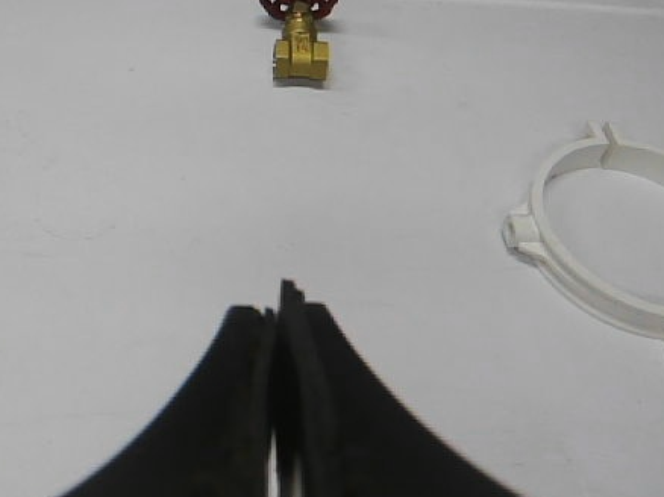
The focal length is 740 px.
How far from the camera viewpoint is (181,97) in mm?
442

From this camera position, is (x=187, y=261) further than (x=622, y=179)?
No

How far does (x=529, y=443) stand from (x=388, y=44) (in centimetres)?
27.4

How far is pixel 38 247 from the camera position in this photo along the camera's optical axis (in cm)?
36.6

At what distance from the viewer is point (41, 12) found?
1.539 feet

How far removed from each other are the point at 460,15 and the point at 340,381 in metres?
0.474

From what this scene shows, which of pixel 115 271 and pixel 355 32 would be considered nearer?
pixel 115 271

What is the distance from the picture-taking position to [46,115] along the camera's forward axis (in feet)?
1.369

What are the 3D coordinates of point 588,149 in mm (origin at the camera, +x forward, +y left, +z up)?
(444, -149, 58)

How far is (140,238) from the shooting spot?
14.88 inches

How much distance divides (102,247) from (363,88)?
7.74 inches

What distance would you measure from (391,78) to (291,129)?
0.084 metres

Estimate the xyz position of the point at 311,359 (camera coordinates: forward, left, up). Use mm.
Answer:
(103, 3, -15)

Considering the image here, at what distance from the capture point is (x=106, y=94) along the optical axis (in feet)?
1.426

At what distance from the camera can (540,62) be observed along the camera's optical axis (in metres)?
0.506

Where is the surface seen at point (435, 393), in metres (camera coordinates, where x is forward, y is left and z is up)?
(0.353, -0.047, -0.066)

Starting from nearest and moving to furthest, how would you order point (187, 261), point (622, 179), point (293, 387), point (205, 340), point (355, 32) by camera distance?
point (293, 387) < point (205, 340) < point (187, 261) < point (622, 179) < point (355, 32)

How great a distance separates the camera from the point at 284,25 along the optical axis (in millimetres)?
496

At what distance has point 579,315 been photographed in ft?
1.280

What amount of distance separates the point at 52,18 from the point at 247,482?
1.527 feet

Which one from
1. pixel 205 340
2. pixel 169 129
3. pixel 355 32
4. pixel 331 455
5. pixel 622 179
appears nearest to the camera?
pixel 331 455

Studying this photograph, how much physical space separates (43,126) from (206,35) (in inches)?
5.03

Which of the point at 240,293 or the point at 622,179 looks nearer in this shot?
the point at 240,293
